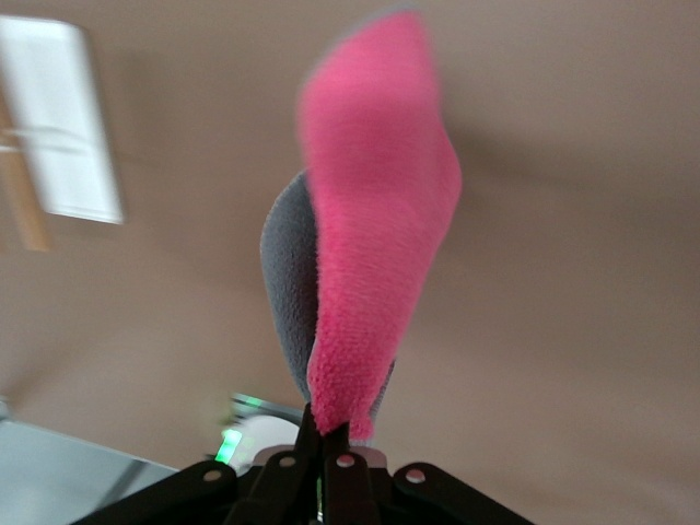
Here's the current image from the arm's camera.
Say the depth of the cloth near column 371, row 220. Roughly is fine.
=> 0.17 metres
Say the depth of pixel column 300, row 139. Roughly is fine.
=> 0.47 metres
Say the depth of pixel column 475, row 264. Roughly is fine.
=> 0.50 metres
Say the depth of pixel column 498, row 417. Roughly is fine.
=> 0.60 metres
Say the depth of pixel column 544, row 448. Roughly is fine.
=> 0.61 metres
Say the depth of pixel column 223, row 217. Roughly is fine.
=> 0.54 metres
